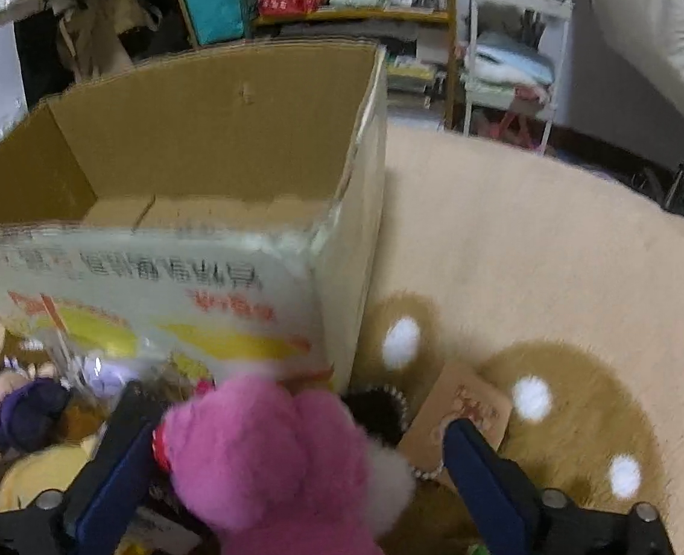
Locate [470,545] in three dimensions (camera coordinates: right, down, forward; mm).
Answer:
(57, 107, 118)

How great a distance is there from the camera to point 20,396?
0.12 meters

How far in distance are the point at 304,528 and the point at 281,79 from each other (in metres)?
0.21

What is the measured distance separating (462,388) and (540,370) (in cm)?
4.8

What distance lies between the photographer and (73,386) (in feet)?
0.48

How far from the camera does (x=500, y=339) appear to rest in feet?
0.58

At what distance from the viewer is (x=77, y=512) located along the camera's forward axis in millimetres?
52

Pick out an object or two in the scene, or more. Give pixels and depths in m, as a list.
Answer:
- box (207, 172): 0.241 m

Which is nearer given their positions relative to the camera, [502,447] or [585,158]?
[502,447]

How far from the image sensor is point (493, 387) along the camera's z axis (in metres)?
0.16

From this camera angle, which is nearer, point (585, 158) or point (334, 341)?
point (334, 341)

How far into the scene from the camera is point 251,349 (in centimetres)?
11.8

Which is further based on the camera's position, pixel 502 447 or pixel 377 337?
pixel 377 337

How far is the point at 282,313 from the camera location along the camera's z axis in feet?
0.32

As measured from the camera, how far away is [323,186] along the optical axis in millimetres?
238

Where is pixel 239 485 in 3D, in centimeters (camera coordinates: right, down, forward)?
(-2.8, 5.7, 8.8)

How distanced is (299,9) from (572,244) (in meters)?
0.86

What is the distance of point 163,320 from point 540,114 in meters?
0.80
